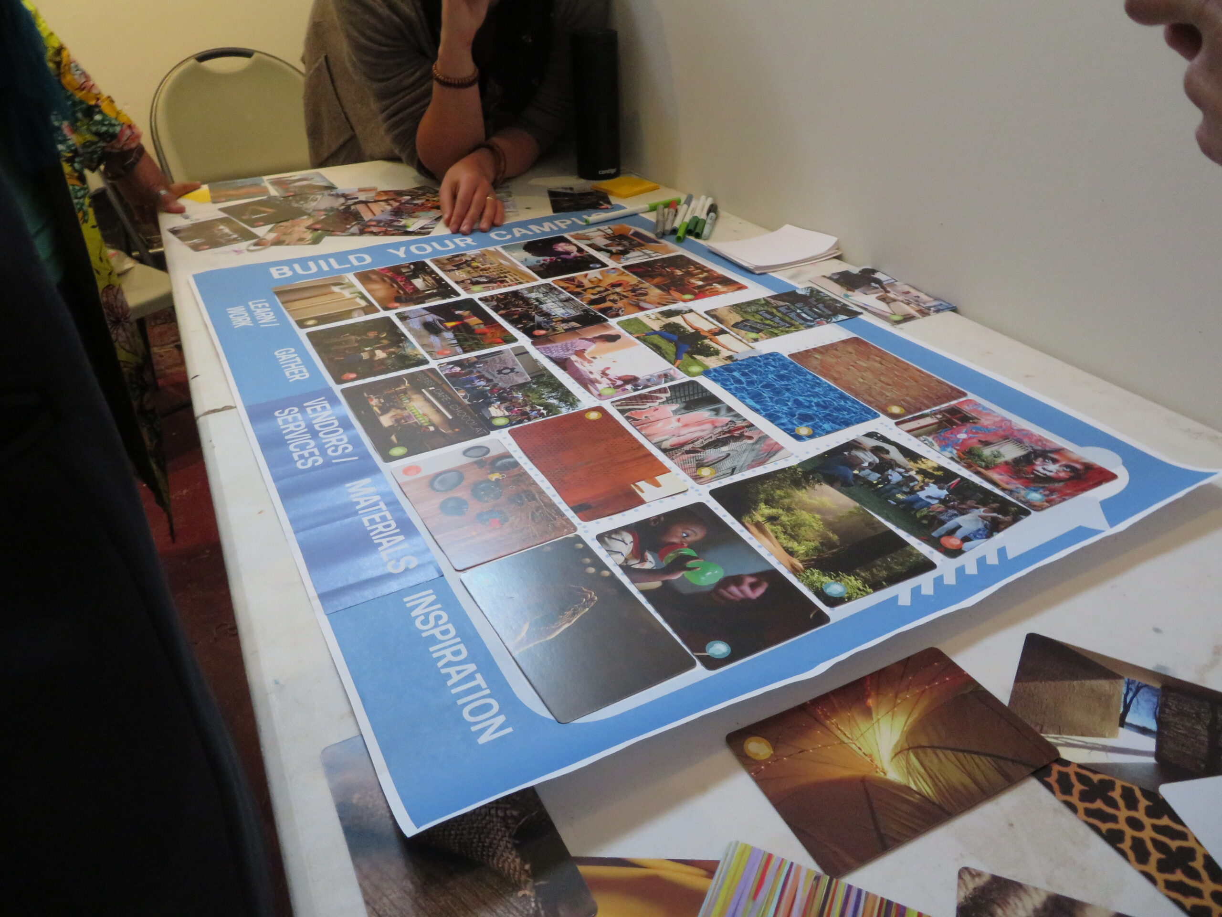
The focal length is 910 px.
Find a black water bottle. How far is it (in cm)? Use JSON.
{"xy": [596, 103], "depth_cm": 142.8}
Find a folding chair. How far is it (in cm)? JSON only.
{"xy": [229, 116], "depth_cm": 229.0}
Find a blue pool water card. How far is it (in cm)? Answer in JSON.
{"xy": [791, 396], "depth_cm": 86.7}
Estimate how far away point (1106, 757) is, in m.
0.562
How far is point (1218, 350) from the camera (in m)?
0.796
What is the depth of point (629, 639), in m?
0.619
